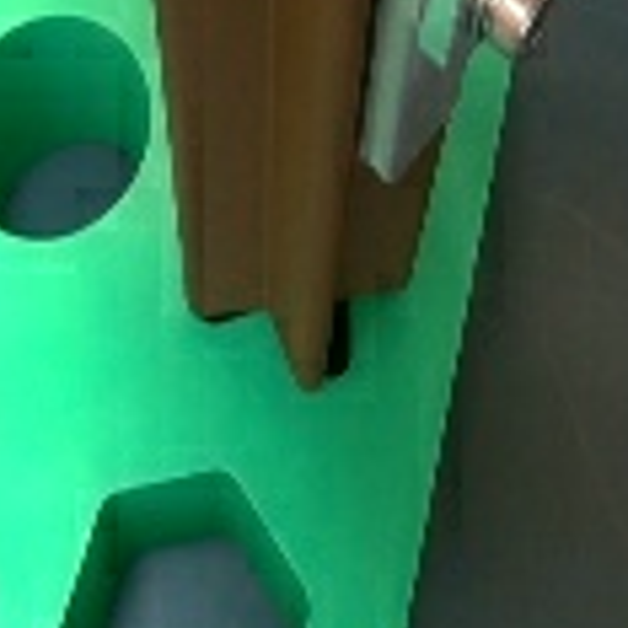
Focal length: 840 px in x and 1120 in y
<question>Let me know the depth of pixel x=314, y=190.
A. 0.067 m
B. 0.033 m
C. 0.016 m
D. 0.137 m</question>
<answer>D</answer>
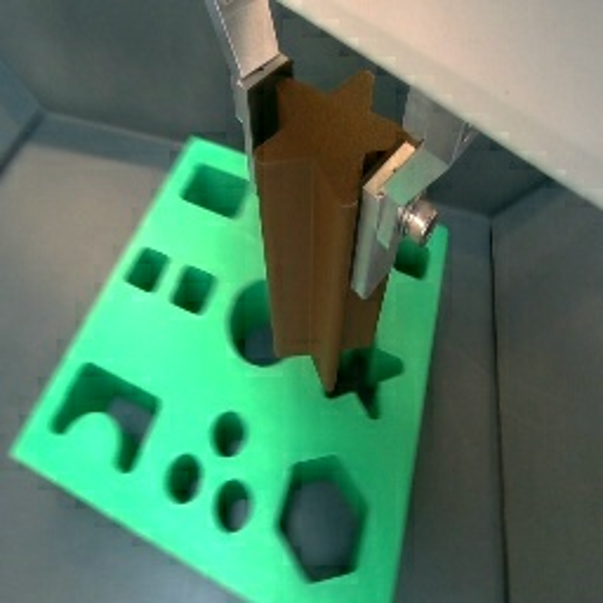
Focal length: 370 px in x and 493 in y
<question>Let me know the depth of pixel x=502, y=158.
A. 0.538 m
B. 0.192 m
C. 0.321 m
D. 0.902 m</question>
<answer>C</answer>
